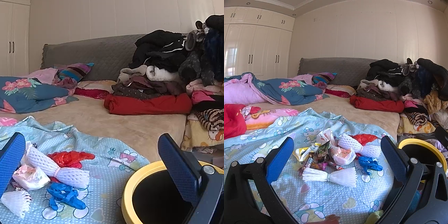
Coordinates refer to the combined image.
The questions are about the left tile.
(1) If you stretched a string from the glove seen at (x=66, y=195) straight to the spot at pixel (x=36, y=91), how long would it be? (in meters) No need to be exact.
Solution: Approx. 0.93m.
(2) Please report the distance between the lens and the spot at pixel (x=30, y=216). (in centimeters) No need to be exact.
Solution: Approx. 24cm.
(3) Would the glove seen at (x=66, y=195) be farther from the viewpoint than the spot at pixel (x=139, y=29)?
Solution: No.
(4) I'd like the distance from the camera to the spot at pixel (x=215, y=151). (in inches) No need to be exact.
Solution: Approx. 32in.
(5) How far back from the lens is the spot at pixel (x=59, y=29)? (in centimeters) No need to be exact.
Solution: Approx. 231cm.
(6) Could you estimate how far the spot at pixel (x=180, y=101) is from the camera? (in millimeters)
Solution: Approx. 920mm.
